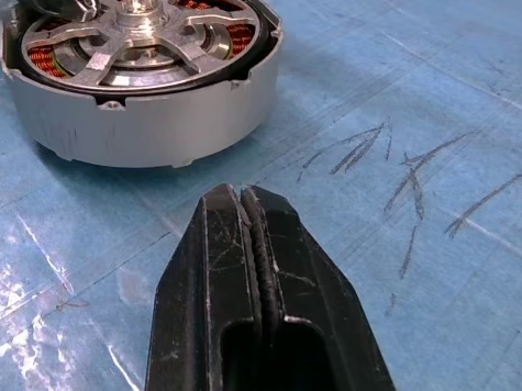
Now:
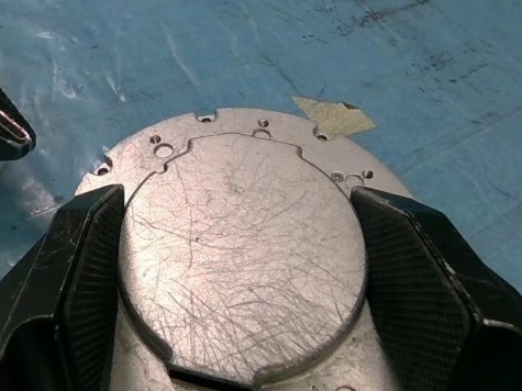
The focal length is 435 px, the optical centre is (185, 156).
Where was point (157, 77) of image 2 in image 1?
out of view
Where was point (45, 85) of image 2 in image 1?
out of view
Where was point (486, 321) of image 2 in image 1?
on the gripper
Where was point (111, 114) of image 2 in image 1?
hidden
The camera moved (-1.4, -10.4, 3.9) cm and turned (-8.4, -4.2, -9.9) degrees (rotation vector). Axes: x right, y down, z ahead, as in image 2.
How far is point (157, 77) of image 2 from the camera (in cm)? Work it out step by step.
Match in image 1: out of view, so can't triangulate
Depth ≈ 19.2 cm
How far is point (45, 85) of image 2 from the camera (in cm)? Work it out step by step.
Match in image 1: out of view, so can't triangulate
Depth ≈ 18.3 cm
